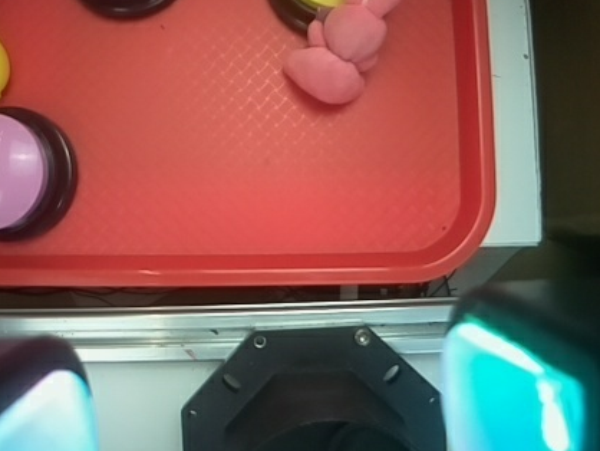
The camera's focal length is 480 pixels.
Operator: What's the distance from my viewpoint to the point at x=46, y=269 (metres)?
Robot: That's 0.289 metres.
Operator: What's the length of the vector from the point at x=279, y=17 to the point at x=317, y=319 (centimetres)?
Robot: Close to 19.7 centimetres.
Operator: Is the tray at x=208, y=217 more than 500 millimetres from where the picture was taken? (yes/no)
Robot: No.
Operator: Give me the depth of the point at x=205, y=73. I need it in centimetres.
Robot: Maybe 30.3 centimetres.
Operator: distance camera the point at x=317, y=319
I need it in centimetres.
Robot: The depth is 29.2 centimetres.
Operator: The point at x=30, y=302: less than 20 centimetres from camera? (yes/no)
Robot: No.
